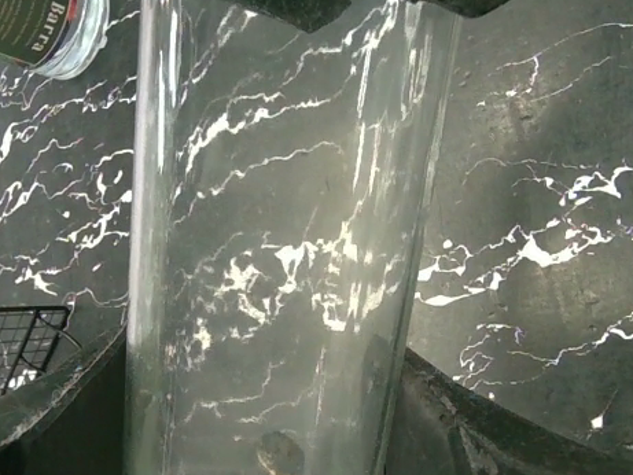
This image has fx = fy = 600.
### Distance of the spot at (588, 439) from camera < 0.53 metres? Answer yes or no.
Yes

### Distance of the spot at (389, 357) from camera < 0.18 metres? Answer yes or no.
Yes

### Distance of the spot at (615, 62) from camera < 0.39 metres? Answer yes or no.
Yes

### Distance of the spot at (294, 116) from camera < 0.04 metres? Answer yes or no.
No

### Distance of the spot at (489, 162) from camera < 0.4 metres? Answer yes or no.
Yes

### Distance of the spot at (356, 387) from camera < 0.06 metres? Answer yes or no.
No

